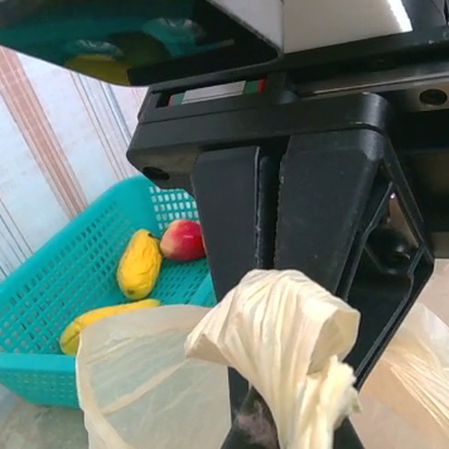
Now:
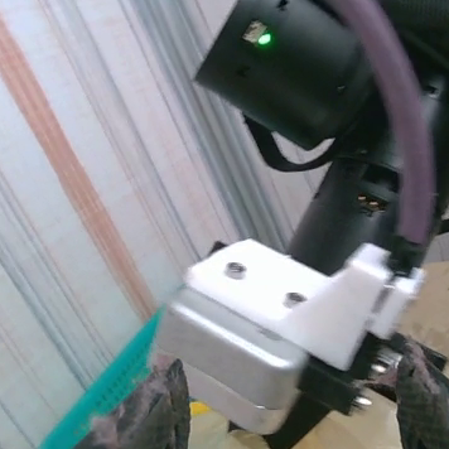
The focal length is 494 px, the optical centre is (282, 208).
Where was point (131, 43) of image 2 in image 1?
out of view
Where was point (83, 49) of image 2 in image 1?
out of view
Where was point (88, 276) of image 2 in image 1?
[5, 157]
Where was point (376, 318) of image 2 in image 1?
moved
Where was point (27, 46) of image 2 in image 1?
out of view
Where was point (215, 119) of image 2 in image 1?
out of view
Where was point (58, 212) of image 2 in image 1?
out of view
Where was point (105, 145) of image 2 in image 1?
hidden
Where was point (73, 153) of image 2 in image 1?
out of view
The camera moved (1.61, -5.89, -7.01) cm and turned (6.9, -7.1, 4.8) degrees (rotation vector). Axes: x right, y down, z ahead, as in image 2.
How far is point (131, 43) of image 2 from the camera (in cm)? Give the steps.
In image 1: out of view, so can't triangulate
Depth ~ 78.9 cm
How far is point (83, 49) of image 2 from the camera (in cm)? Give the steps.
In image 1: out of view, so can't triangulate
Depth ~ 71.2 cm
